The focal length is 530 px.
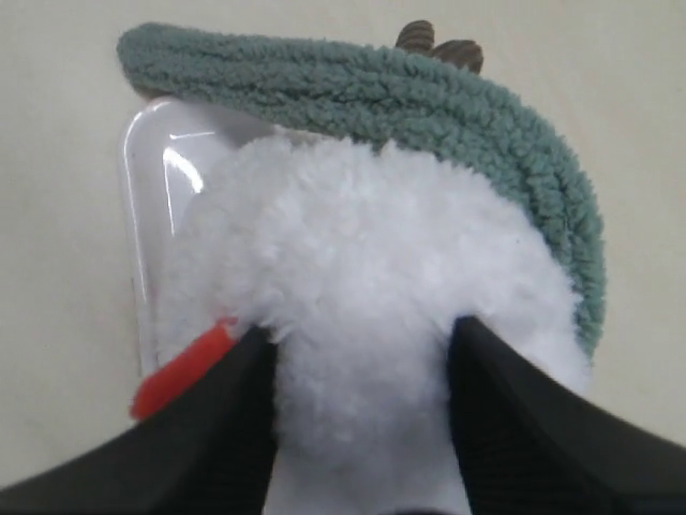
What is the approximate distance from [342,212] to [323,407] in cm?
4.3

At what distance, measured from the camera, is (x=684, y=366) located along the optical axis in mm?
316

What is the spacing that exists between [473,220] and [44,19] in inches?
9.92

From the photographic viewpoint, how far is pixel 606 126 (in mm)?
326

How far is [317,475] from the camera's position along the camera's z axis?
113mm

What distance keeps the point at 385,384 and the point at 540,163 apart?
0.070m

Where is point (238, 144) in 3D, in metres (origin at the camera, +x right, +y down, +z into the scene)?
(-0.054, -0.048, 0.278)

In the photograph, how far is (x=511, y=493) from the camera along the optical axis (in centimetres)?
7.7

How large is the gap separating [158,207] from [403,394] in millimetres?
194

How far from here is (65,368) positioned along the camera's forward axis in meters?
0.250

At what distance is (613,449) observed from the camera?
0.064 m

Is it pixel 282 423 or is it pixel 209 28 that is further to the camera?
pixel 209 28

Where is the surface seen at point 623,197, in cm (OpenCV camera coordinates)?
(17.0, -2.3, 32.2)

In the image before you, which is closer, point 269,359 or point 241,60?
point 269,359

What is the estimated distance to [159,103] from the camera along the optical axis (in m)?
0.272

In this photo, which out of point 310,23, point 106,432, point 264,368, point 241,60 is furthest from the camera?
point 310,23

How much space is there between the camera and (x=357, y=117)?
16.1 centimetres

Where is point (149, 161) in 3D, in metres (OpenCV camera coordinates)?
(-0.097, -0.038, 0.268)

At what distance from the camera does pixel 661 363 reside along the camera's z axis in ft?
1.029

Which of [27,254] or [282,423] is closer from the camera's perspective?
[282,423]

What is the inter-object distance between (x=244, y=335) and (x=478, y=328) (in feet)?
0.157

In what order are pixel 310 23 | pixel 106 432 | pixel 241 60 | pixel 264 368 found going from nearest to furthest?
pixel 264 368 → pixel 241 60 → pixel 106 432 → pixel 310 23

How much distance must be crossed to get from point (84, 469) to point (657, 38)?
0.394m
